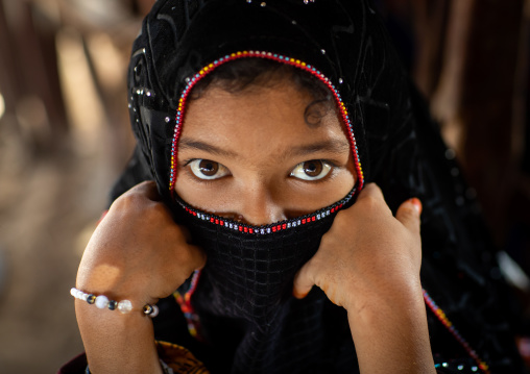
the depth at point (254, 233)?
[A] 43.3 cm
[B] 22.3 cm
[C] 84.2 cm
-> A
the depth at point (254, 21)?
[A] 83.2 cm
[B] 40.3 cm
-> B
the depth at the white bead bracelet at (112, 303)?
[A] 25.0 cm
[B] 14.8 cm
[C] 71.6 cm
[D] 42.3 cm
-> D
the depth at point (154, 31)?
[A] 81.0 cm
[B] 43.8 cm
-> B
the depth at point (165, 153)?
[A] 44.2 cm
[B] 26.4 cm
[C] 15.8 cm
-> A
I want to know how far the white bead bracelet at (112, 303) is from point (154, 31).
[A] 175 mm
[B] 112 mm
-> A
